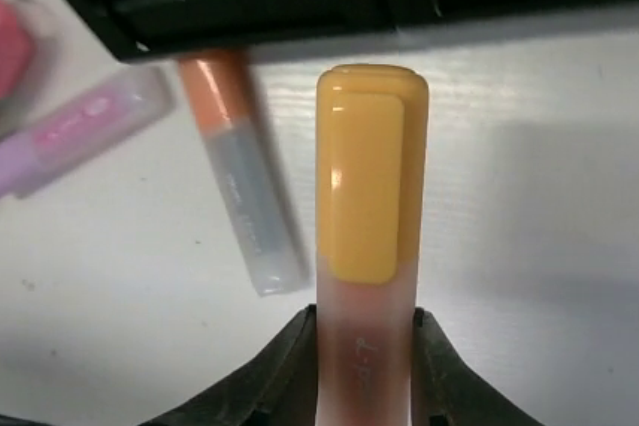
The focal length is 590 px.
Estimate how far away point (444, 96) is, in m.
0.23
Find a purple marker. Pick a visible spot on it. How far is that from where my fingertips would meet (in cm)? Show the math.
Where the fingertips would meet: at (364, 326), depth ≈ 14.9 cm
Purple marker: at (133, 99), depth ≈ 26.5 cm
Forward = object depth - fingertip depth = 26.5 - 14.9 = 11.6 cm
Right of the fingertips ≈ -11.0 cm
Down from the fingertips ≈ -8.8 cm
Distance = √(forward² + right² + down²) = √(11.6² + (-11.0)² + (-8.8)²) = 18.2 cm
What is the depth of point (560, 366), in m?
0.23
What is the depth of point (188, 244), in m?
0.28
